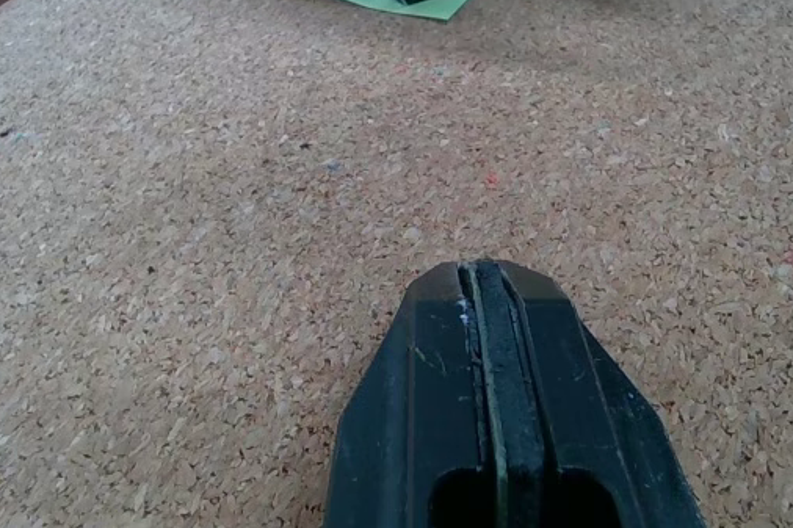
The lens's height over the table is 92 mm.
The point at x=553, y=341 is 25 mm above the table.
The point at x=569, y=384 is 28 mm above the table.
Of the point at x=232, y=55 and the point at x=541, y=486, the point at x=232, y=55 is lower.
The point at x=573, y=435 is 30 mm above the table.
